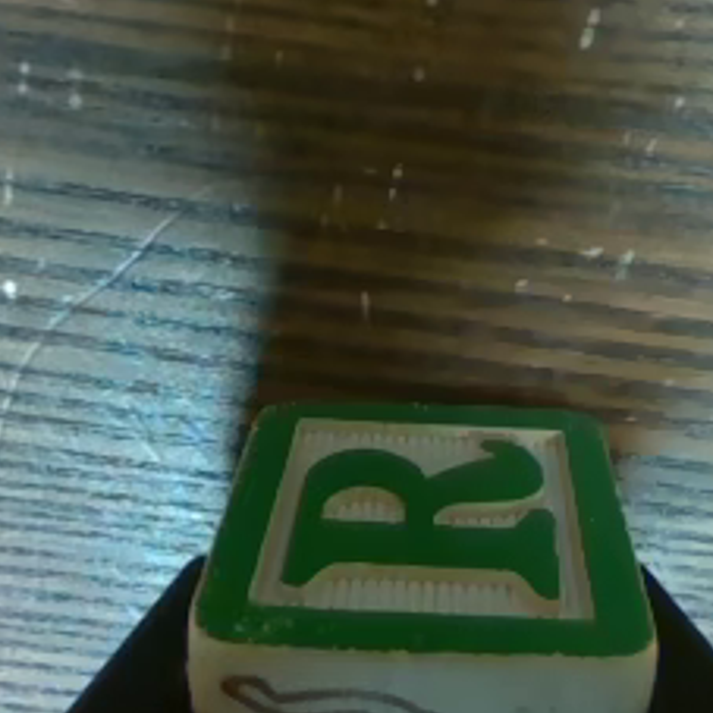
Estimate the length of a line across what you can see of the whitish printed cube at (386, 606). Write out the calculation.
Real span ≈ 3.2 cm
Endpoints: (196, 606), (648, 606)
Span in pixels = 648 − 196 = 452 px
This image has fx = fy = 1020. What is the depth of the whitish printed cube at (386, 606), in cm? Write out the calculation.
Depth = focal length × real span ÷ span in pixels = 1020 × 3.2 ÷ 452 = 7.2 cm
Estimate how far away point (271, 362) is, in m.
0.096
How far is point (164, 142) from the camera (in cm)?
8.7
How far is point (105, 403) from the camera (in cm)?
9.8
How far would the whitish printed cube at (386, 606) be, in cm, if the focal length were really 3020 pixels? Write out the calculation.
Depth = focal length × real span ÷ span in pixels = 3020 × 3.2 ÷ 452 = 21.4 cm
